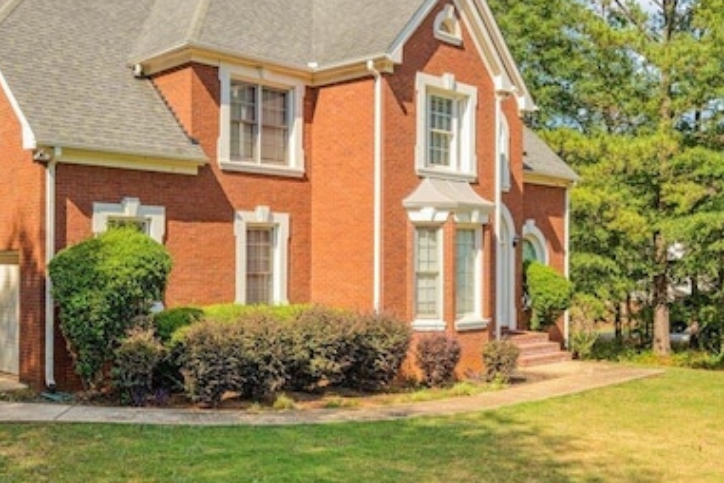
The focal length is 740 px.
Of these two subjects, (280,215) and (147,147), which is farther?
(280,215)

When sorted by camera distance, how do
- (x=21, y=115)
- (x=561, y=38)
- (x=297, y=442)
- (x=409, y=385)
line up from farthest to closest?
(x=561, y=38)
(x=409, y=385)
(x=21, y=115)
(x=297, y=442)

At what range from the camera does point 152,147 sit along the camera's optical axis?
44.8ft

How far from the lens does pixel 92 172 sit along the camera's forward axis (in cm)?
1300

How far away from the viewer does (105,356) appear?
469 inches

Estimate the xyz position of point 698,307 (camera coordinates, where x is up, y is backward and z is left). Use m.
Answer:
(-2.18, -25.84, -11.06)

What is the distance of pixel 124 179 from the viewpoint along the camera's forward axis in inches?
529

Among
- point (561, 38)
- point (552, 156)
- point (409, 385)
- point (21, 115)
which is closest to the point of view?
point (21, 115)

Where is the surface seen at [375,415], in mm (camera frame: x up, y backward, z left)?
(-2715, -11595, -190)

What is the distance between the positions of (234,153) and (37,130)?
450cm

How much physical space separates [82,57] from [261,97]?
12.7ft

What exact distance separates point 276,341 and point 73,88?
6357 millimetres

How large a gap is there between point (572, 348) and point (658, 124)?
812 cm

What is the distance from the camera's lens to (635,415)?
1232cm

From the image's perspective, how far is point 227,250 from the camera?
1517cm

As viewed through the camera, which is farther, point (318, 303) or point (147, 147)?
point (318, 303)

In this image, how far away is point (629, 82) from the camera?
26282mm

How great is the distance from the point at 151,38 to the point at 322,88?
3.98m

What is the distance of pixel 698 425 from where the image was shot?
11618 mm

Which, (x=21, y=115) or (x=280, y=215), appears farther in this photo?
(x=280, y=215)

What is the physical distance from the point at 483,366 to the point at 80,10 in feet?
39.2

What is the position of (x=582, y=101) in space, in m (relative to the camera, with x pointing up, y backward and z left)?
(5.11, -28.13, -7.98)

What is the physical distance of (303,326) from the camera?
1314cm
